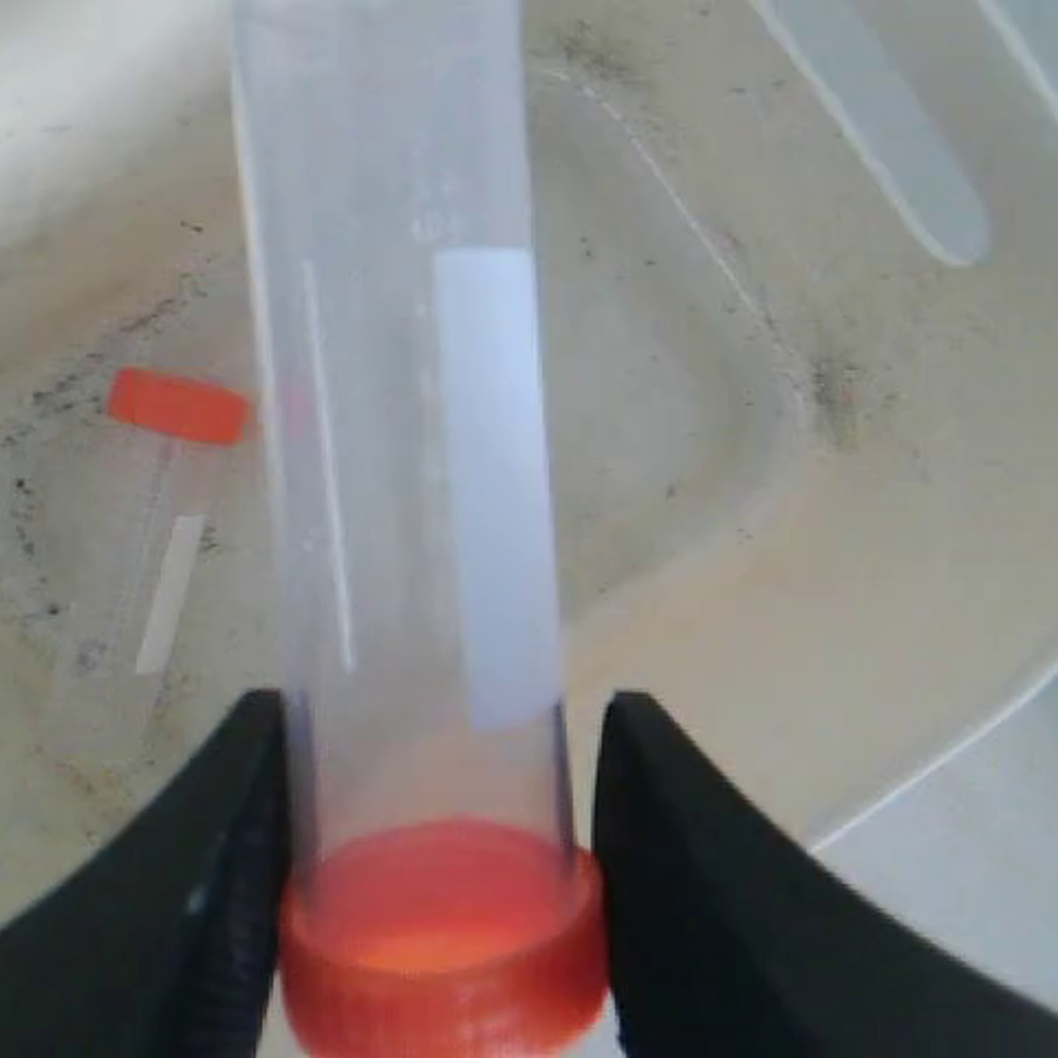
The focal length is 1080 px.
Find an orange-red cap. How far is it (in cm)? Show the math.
Position in the image: (446, 937)
Edge pixels: (283, 938), (602, 938)
Apparent size = 602 − 283 = 319 px
Actual size ≈ 3.0 cm
Distance = focal length × actual size / apparent size = 1080 × 3.0 / 319 = 10.2 cm
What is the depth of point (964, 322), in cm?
19.4
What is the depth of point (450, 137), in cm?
10.9
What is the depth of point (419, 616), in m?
0.107
